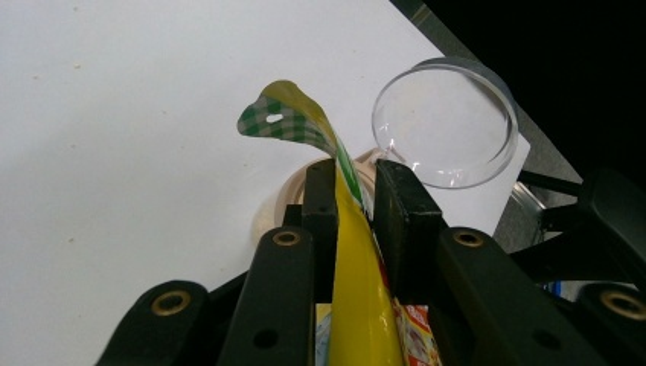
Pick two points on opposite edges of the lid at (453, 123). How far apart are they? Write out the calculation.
Real size ~ 7.7 cm
Opposite edges: (393, 79), (508, 164)
Size in pixels = sqrt((508 - 393)**2 + (164 - 79)**2) = 143 px
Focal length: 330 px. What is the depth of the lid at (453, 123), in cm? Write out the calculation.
Depth = focal length * real size / size in pixels = 330 * 7.7 / 143 = 17.8 cm
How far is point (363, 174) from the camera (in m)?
0.216
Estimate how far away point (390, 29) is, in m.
0.394
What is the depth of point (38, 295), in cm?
21.2
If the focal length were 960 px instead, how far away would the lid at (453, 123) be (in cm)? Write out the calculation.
Depth = focal length * real size / size in pixels = 960 * 7.7 / 143 = 51.7 cm
